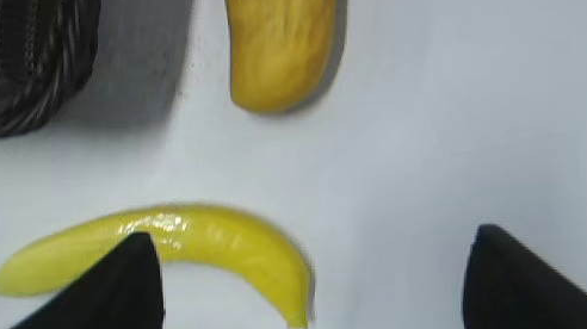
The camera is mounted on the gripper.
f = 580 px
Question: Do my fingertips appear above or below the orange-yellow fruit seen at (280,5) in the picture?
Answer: Below

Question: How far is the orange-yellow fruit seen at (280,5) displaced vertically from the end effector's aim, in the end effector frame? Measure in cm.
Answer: Up by 2.1 cm

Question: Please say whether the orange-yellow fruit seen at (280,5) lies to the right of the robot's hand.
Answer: No

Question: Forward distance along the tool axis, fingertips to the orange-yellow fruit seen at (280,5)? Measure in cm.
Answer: 19.5 cm

